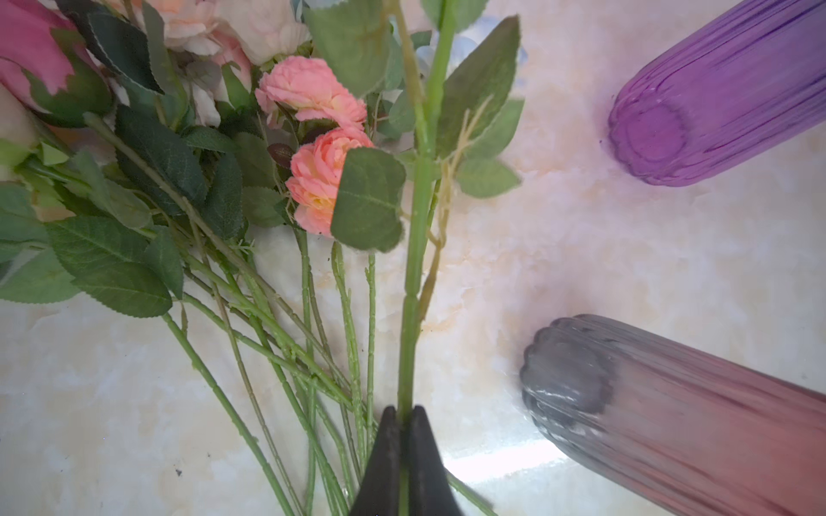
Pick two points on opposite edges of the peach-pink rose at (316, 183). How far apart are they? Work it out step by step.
Physical span ≈ 6.9 cm
Opposite edges: (298, 223), (344, 126)
Span in the image = √((344 - 298)² + (223 - 126)²) = 107 px
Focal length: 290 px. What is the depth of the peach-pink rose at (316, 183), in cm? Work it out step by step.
Distance = focal length · physical span / span in the image = 290 · 6.9 / 107 = 18.7 cm
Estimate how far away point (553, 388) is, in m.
0.207
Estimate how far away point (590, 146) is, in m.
0.277
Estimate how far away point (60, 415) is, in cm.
23.2
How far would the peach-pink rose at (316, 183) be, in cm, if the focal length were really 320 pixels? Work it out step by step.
Distance = focal length · physical span / span in the image = 320 · 6.9 / 107 = 20.6 cm
